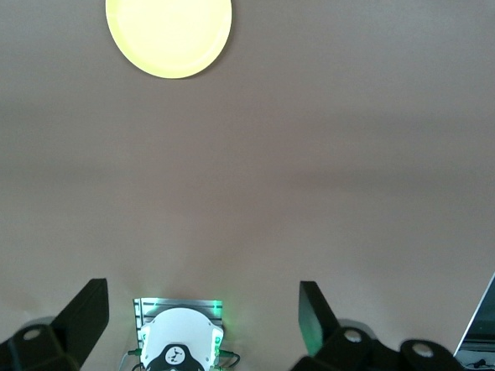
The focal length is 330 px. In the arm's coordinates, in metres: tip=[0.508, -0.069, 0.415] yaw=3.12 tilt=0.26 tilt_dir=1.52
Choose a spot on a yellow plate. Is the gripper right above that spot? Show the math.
Yellow plate: pixel (169, 20)
Spot straight below the gripper: (221, 116)
Error right in the picture: about -0.077 m
Error up in the picture: about 0.149 m
Picture right, in the arm's axes = (cos(yaw), sin(yaw)) = (cos(3.12), sin(3.12)) = (-1.000, 0.022)
Picture up, in the arm's axes = (-sin(yaw), cos(yaw)) = (-0.022, -1.000)
Move = error right * picture right + error up * picture up = -0.077 * (-1.000, 0.022) + 0.149 * (-0.022, -1.000) = (0.074, -0.151) m
Target = tip + move = (0.508, -0.069) + (0.074, -0.151) = (0.582, -0.220) m
Distance to move = sqrt(0.074^2 + (-0.151)^2) = 0.168 m
Lined up (within 0.02 m)? 0.168 >= 0.02, so no
